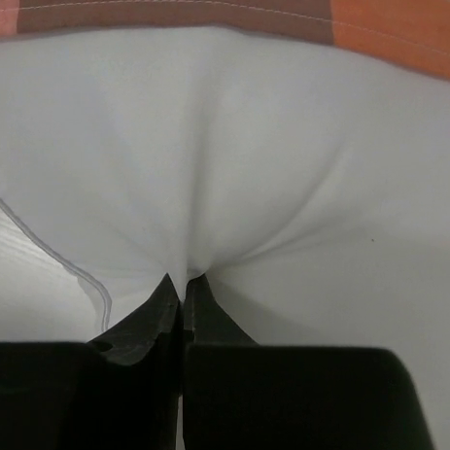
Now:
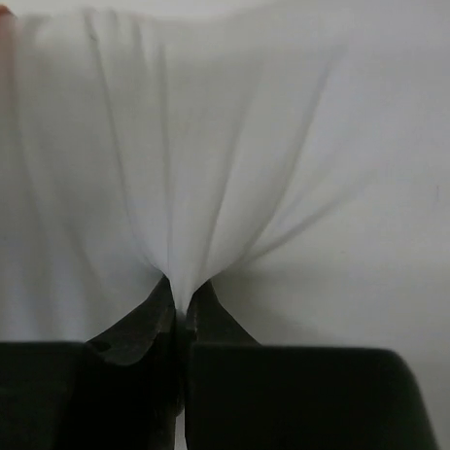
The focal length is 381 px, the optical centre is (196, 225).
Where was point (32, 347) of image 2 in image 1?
on the gripper
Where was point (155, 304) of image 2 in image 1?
on the gripper
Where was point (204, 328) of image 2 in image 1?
on the gripper
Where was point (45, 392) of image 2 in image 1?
on the gripper
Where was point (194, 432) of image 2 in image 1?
on the gripper
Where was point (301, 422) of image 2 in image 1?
on the gripper
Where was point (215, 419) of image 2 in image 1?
on the gripper
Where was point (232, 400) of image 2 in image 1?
on the gripper
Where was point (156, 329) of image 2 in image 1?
on the gripper
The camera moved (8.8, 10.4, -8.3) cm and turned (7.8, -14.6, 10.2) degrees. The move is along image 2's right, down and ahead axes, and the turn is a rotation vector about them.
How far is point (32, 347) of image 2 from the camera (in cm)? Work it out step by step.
Match in image 1: it moves with the camera, so can't triangulate
Depth by eye ≈ 3.3 cm
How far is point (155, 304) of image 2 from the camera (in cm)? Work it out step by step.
Match in image 1: it moves with the camera, so can't triangulate
Depth by eye ≈ 10.2 cm
